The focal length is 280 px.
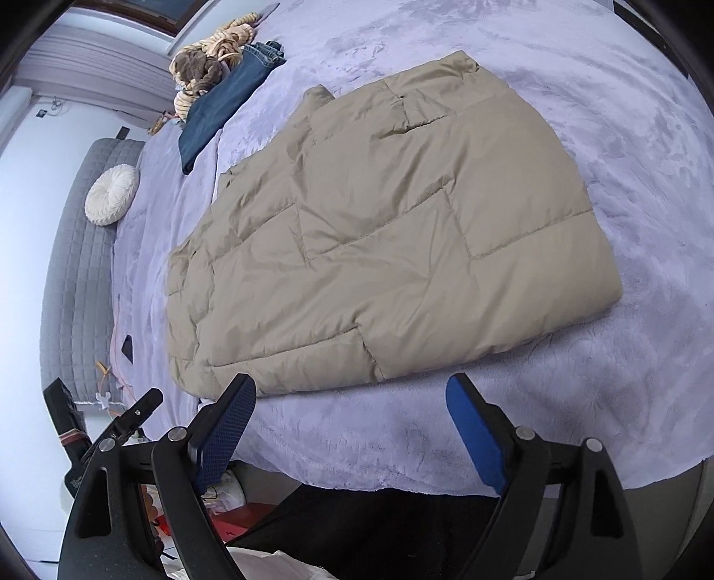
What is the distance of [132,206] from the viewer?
40.08 inches

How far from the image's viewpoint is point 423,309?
0.16m

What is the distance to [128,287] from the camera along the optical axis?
2.862 ft

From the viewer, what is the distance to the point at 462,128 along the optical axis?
0.15 metres

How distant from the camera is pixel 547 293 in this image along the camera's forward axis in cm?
12.0

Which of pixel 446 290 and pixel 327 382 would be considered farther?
pixel 327 382

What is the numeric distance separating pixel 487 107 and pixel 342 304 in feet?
0.61

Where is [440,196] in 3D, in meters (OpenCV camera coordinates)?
(0.058, -0.069, 0.160)

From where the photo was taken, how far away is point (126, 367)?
0.79 m

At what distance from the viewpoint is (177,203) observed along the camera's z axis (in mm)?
590

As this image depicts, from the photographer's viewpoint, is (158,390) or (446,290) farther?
(158,390)

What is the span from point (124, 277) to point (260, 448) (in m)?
1.12

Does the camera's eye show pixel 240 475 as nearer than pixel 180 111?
No

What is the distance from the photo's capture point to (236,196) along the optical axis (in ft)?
0.90

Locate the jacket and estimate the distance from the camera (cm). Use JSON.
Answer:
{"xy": [384, 232], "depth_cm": 18.1}

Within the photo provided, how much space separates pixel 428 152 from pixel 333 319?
13.7 centimetres

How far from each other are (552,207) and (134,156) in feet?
6.87

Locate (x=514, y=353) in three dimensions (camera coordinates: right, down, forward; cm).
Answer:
(11.7, 3.5, 16.7)
